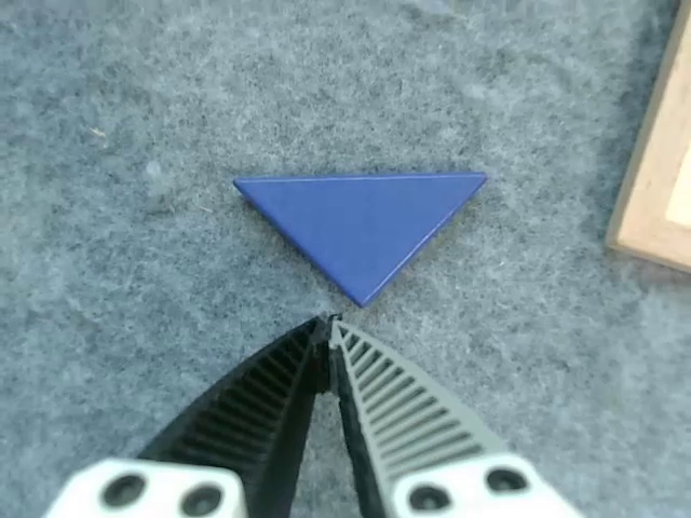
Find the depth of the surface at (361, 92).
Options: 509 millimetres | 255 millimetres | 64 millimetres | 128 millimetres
128 millimetres
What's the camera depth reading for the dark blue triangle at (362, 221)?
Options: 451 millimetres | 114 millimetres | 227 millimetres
114 millimetres
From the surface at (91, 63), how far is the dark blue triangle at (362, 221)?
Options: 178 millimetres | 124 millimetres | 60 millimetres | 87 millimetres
87 millimetres
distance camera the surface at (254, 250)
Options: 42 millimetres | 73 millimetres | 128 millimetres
128 millimetres
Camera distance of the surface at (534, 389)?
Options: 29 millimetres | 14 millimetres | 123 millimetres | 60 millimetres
123 millimetres
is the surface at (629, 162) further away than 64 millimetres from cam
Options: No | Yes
Yes
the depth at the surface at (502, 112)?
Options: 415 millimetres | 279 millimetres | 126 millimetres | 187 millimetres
126 millimetres
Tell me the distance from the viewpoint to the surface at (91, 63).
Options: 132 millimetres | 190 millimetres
132 millimetres
